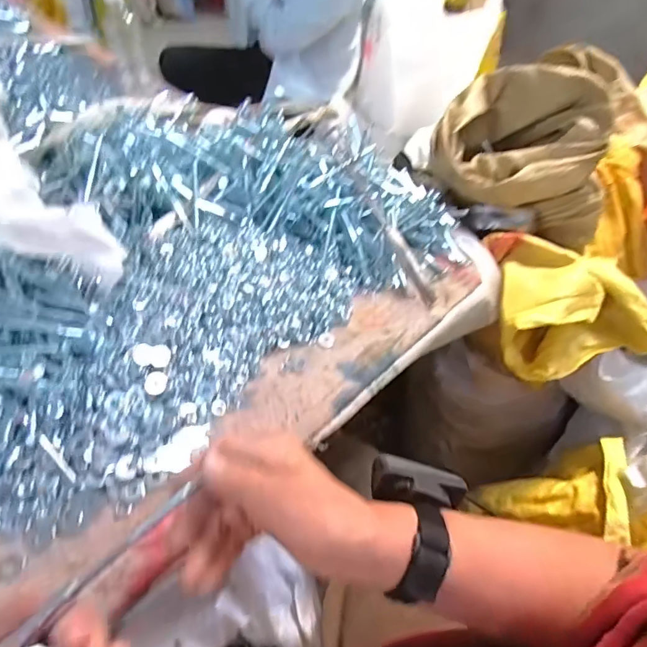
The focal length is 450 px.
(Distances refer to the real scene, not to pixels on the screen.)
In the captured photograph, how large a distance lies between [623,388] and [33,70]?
1.352 metres

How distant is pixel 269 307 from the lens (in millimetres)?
530

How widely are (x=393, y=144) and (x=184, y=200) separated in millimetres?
856

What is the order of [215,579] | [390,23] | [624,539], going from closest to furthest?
[215,579] → [624,539] → [390,23]

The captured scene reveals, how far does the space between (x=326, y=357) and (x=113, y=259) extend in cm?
24.2

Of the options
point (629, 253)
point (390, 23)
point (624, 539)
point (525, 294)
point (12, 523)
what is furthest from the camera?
point (390, 23)

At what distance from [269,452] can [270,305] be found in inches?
9.59

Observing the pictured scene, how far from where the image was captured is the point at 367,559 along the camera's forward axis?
0.978ft

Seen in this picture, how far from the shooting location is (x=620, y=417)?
664 millimetres

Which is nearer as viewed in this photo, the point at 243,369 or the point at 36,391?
the point at 36,391

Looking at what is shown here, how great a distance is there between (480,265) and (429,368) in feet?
0.901

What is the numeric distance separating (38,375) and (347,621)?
39.6cm

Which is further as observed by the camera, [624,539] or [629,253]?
[629,253]

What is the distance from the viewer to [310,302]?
1.790ft

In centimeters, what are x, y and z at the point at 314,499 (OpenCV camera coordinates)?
(-0.6, 11.2, 29.7)

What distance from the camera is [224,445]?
1.056ft

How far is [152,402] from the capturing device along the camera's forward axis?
44.3cm

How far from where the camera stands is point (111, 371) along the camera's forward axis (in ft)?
1.461

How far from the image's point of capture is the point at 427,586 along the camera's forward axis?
297mm

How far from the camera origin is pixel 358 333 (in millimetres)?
540

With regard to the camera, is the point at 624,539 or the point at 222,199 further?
the point at 222,199

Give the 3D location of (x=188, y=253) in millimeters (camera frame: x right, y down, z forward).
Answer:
(-162, -84, 547)

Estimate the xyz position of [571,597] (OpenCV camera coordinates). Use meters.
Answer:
(0.163, 0.180, 0.305)
